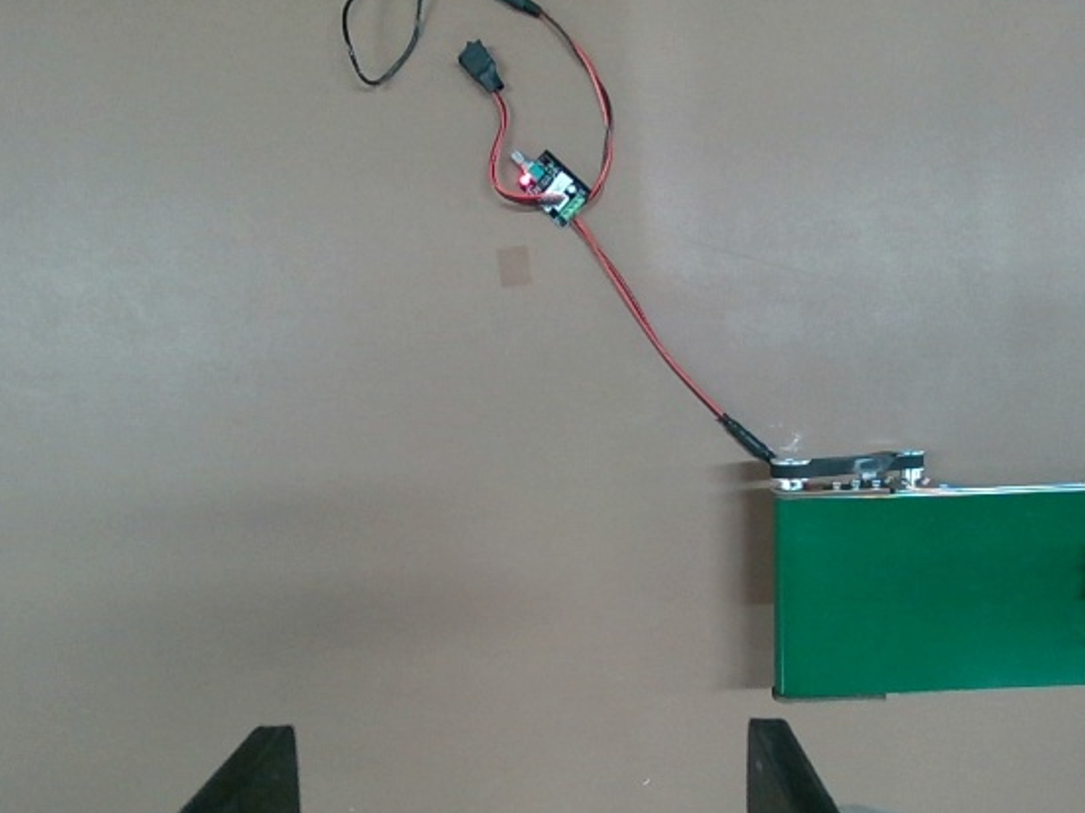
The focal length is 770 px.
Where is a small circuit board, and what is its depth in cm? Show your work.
Position in the image: (544, 176)
Edges: (518, 151), (578, 211)
Span in pixels = √((578 − 518)² + (211 − 151)²) = 85 px
Physical span ≈ 6.4 cm
Depth = focal length × physical span ÷ span in pixels = 770 × 6.4 ÷ 85 = 58.0 cm
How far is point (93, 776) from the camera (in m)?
0.641
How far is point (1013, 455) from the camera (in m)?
0.608
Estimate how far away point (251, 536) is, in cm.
61.6
